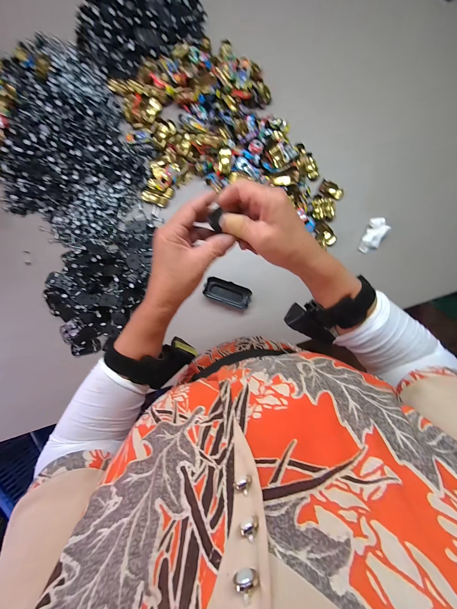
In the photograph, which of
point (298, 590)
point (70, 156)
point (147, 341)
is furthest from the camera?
point (70, 156)

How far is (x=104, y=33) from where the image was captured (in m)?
0.537

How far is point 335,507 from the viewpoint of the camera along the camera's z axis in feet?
0.431

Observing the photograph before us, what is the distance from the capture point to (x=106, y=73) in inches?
22.03

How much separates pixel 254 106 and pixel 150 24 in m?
0.311

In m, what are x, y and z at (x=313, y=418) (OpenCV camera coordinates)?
(0.067, 0.090, 0.179)

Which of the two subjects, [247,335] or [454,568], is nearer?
[454,568]

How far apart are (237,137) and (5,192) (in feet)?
1.809

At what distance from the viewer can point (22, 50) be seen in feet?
1.747

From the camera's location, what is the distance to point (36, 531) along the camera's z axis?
188 mm

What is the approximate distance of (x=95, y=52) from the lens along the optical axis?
0.536m

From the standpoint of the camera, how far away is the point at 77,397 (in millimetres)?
265

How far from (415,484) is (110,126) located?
0.790 m

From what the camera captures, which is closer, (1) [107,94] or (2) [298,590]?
(2) [298,590]

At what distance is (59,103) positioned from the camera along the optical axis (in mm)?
522

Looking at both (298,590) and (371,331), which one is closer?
(298,590)

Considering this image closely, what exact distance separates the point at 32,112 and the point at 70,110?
2.93 inches

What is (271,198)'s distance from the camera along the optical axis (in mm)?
220

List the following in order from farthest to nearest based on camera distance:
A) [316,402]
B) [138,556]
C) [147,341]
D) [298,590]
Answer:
[147,341], [316,402], [138,556], [298,590]

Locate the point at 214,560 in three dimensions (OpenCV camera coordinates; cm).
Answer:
(-0.8, 14.0, 12.4)

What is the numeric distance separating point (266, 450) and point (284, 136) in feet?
2.271

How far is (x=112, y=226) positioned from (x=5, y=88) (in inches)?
14.20

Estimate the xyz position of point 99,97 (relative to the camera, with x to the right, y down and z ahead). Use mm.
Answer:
(-313, -502, 551)
